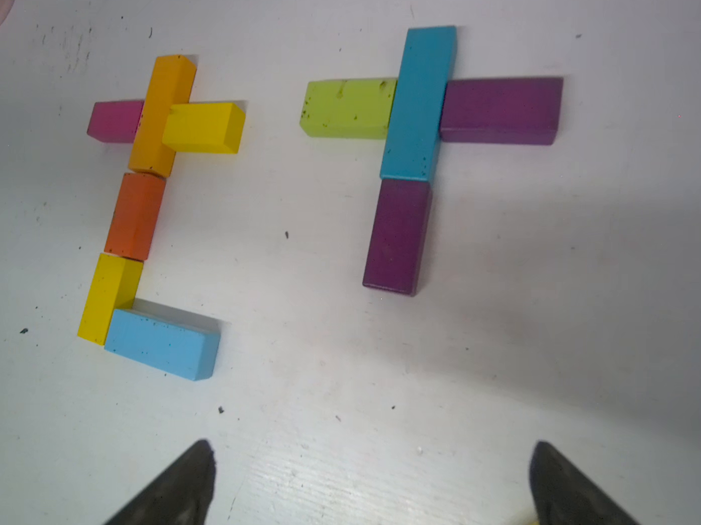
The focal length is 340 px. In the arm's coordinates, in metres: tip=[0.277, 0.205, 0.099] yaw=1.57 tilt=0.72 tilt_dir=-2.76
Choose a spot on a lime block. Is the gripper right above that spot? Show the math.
Lime block: pixel (348, 108)
Going straight down, the gripper lands at: (418, 404)
Offset right in the picture ≈ -0.037 m
Offset up in the picture ≈ 0.161 m
Picture right, in the arm's axes = (cos(yaw), sin(yaw)) = (cos(1.57), sin(1.57)) = (0.001, 1.000)
Picture up, in the arm's axes = (-sin(yaw), cos(yaw)) = (-1.000, 0.001)
Move = offset right · picture right + offset up · picture up = -0.037 · (0.001, 1.000) + 0.161 · (-1.000, 0.001) = (-0.161, -0.037) m
Target = tip + move = (0.277, 0.205) + (-0.161, -0.037) = (0.116, 0.168) m
Distance to move = √((-0.161)² + (-0.037)²) = 0.165 m
Lined up (within 0.02 m)? 0.165 ≥ 0.02, so no
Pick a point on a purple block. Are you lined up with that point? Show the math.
Purple block: pixel (501, 110)
Going straight down, the gripper lands at: (418, 404)
Offset right in the picture ≈ 0.049 m
Offset up in the picture ≈ 0.143 m
Picture right, in the arm's axes = (cos(yaw), sin(yaw)) = (cos(1.57), sin(1.57)) = (0.001, 1.000)
Picture up, in the arm's axes = (-sin(yaw), cos(yaw)) = (-1.000, 0.001)
Move = offset right · picture right + offset up · picture up = 0.049 · (0.001, 1.000) + 0.143 · (-1.000, 0.001) = (-0.143, 0.049) m
Target = tip + move = (0.277, 0.205) + (-0.143, 0.049) = (0.134, 0.254) m
Distance to move = √((-0.143)² + 0.049²) = 0.151 m
Lined up (within 0.02 m)? 0.151 ≥ 0.02, so no
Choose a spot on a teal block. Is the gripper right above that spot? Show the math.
Teal block: pixel (418, 104)
Going straight down, the gripper lands at: (418, 404)
Offset right in the picture ≈ 0.006 m
Offset up in the picture ≈ 0.156 m
Picture right, in the arm's axes = (cos(yaw), sin(yaw)) = (cos(1.57), sin(1.57)) = (0.001, 1.000)
Picture up, in the arm's axes = (-sin(yaw), cos(yaw)) = (-1.000, 0.001)
Move = offset right · picture right + offset up · picture up = 0.006 · (0.001, 1.000) + 0.156 · (-1.000, 0.001) = (-0.156, 0.006) m
Target = tip + move = (0.277, 0.205) + (-0.156, 0.006) = (0.121, 0.211) m
Distance to move = √((-0.156)² + 0.006²) = 0.156 m
Lined up (within 0.02 m)? 0.156 ≥ 0.02, so no
